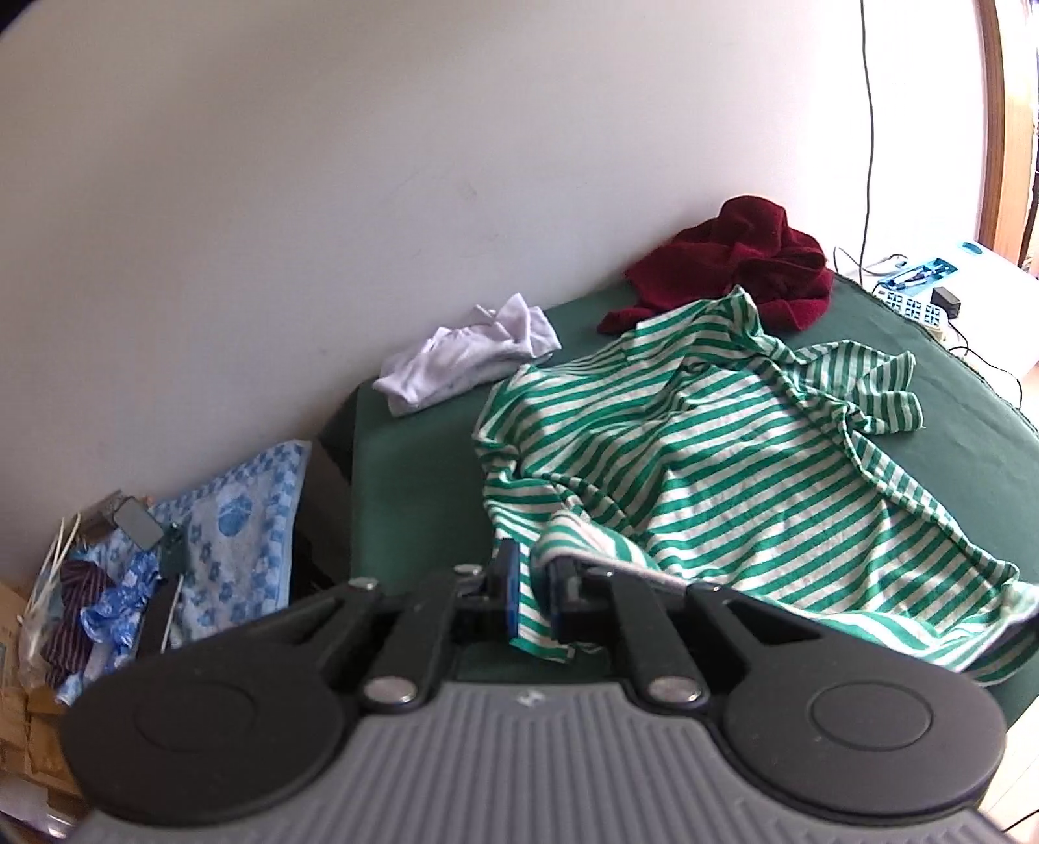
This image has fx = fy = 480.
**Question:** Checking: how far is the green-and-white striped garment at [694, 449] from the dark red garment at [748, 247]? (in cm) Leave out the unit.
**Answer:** 38.5

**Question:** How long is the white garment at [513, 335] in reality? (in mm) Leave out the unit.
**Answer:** 249

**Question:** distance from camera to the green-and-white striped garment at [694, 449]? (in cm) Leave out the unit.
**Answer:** 43.0

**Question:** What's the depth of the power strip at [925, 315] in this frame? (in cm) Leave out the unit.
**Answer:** 62.5

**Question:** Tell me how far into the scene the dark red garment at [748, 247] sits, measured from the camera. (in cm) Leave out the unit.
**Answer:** 62.3

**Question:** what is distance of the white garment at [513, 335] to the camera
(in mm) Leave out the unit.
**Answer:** 650

